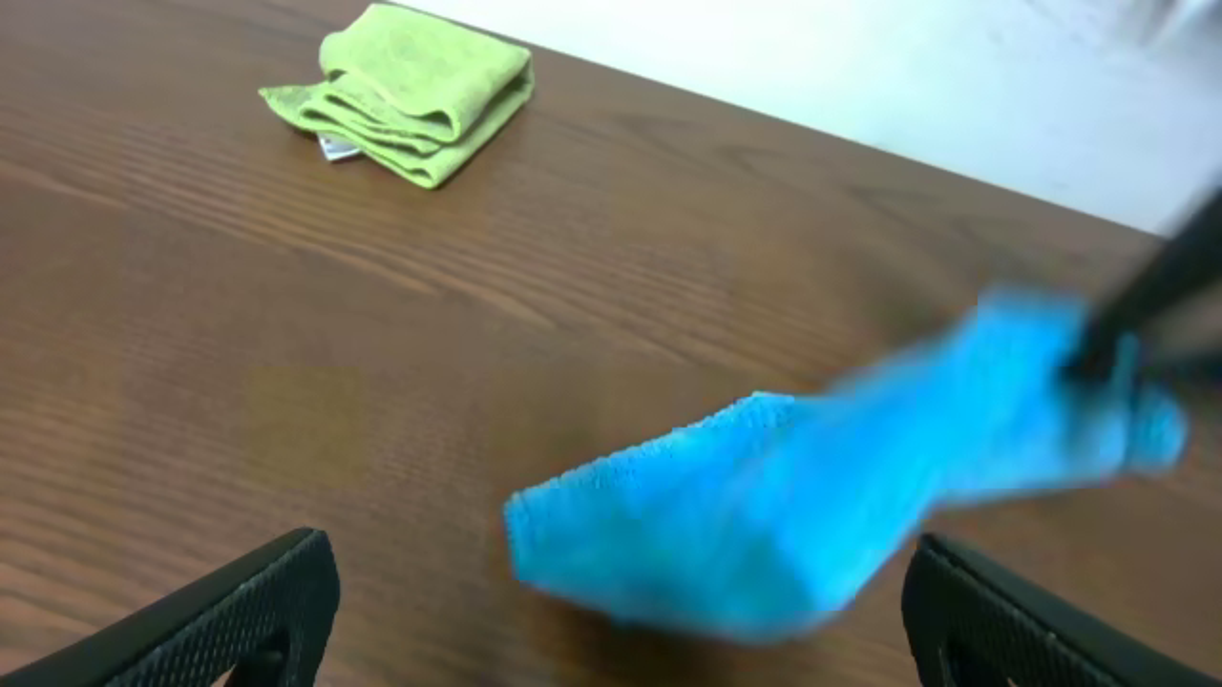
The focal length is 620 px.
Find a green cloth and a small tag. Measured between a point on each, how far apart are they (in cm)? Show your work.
Green cloth: pixel (426, 86), depth ≈ 38.9 cm
Small tag: pixel (337, 149), depth ≈ 36.6 cm
Gap in the image plane ≈ 6.6 cm
Depth gap = 38.9 - 36.6 = 2.3 cm
Distance = √(gap in the image plane² + depth gap²) = √(6.6² + 2.3²) = 7.0 cm
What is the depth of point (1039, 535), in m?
0.299
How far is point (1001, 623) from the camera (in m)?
0.072
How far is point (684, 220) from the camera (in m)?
0.416
